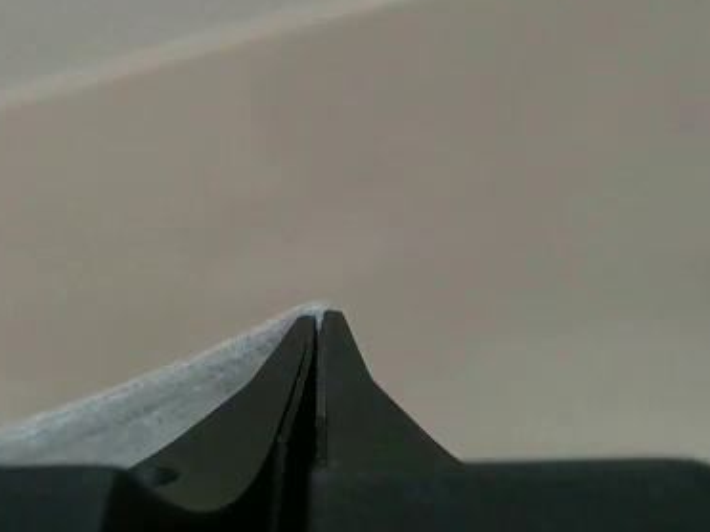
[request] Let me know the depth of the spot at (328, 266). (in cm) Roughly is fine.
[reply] 69
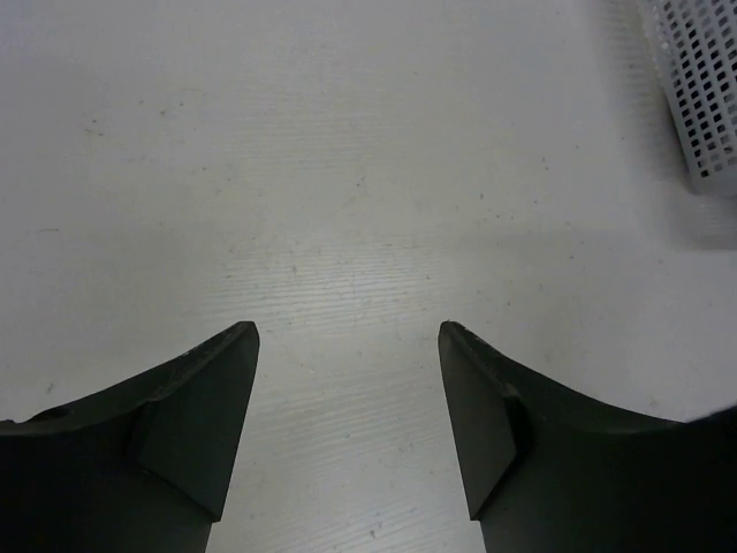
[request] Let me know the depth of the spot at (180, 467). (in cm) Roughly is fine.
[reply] 9
